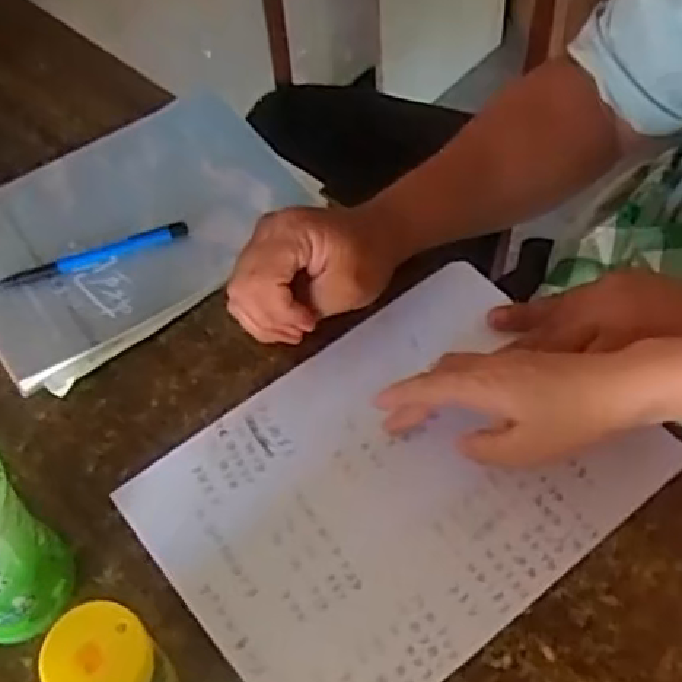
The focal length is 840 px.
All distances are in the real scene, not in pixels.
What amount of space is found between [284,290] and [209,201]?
0.158 m

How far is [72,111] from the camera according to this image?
0.702 m

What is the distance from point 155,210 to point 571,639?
16.23 inches

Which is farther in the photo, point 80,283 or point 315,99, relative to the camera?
point 315,99

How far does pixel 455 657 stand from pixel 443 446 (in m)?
0.128

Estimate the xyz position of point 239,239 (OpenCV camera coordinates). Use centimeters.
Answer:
(-7.4, -7.4, 61.9)

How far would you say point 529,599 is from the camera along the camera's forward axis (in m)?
0.476

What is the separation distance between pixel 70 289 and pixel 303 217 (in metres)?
0.186

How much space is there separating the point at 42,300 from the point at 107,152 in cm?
14.6

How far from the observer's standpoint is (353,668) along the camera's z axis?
45.4 cm

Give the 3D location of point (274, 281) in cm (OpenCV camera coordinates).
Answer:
(-4.0, -3.6, 50.8)

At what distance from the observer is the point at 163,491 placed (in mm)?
520

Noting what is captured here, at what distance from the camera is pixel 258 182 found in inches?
25.20

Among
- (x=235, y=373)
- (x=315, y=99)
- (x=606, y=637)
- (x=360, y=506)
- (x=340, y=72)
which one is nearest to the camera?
(x=606, y=637)

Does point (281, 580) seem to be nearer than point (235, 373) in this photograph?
Yes

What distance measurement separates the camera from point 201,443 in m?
0.535

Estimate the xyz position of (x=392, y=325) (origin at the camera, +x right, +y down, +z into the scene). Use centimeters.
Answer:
(3.5, -1.0, 57.2)

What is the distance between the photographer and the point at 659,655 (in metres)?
0.456

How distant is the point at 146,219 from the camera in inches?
24.89

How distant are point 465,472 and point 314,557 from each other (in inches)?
4.21

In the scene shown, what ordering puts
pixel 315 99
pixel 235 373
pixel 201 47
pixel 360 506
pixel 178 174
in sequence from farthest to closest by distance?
pixel 201 47 > pixel 315 99 > pixel 178 174 > pixel 235 373 > pixel 360 506

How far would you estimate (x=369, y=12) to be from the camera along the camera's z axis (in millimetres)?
1566

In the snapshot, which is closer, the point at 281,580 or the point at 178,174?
the point at 281,580
